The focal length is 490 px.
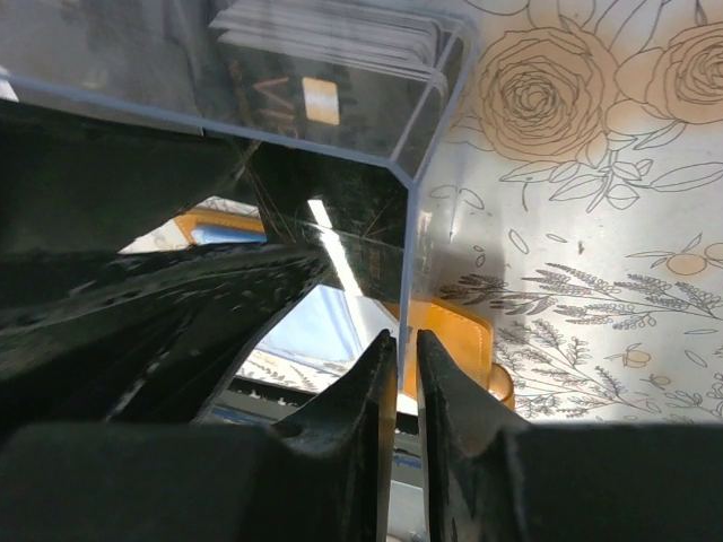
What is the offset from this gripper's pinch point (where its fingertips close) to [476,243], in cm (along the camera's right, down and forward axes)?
(3.0, -3.0, 3.3)

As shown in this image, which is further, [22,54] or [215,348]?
[22,54]

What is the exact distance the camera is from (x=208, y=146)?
6.34 inches

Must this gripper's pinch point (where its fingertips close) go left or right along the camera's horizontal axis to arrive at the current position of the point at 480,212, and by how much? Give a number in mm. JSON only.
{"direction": "right", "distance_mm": 28}

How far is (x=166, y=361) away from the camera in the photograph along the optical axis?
11.6 cm

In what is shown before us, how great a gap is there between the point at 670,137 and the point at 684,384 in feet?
0.425

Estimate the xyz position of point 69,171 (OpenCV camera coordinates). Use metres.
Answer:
(-0.079, -0.027, 0.141)

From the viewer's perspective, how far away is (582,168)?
141 mm

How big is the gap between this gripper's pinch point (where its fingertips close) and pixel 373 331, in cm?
9.7

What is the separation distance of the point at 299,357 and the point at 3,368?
228mm

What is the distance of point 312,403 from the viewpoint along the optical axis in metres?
0.092

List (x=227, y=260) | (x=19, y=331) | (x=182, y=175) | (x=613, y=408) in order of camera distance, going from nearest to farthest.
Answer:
(x=19, y=331), (x=227, y=260), (x=182, y=175), (x=613, y=408)

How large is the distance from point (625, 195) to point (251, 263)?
111mm

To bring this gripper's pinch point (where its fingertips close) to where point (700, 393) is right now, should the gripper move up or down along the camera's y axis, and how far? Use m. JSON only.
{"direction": "down", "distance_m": 0.034}

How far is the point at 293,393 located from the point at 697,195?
1.036 ft

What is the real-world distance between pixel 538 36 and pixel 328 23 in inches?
2.08

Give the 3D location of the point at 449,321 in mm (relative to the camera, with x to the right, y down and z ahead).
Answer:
(32, 19, 178)

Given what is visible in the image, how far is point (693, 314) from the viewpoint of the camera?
167 millimetres

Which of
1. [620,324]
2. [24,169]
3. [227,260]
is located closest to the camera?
[227,260]

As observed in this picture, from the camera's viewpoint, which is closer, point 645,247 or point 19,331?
point 19,331

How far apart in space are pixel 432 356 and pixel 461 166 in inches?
2.80

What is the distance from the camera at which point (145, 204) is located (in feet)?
0.525

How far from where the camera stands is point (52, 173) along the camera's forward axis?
0.140m

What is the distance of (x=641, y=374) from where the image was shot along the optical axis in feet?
0.675

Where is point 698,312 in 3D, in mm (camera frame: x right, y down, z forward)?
(123, 15, 166)

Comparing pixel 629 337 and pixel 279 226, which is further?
pixel 629 337

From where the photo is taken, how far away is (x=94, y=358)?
0.104 meters
